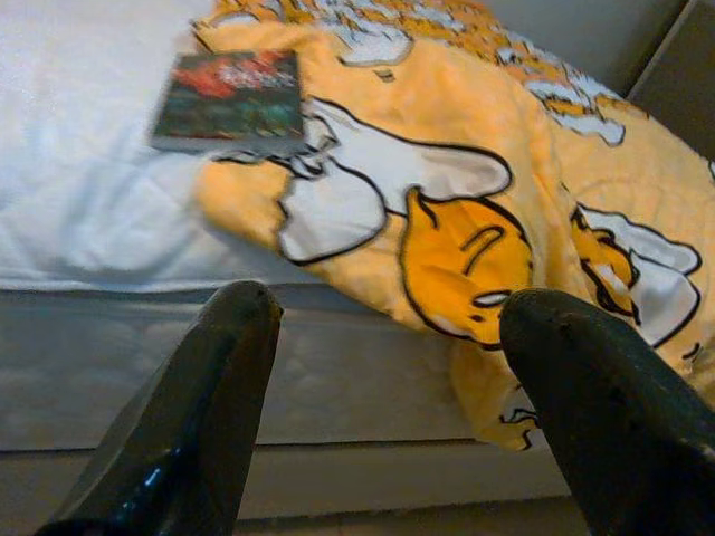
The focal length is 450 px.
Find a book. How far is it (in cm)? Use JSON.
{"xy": [230, 97], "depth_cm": 44.8}
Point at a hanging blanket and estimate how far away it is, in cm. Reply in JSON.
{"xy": [459, 222], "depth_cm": 36.3}
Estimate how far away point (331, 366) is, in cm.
42.3
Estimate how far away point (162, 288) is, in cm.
35.2
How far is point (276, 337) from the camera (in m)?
0.105
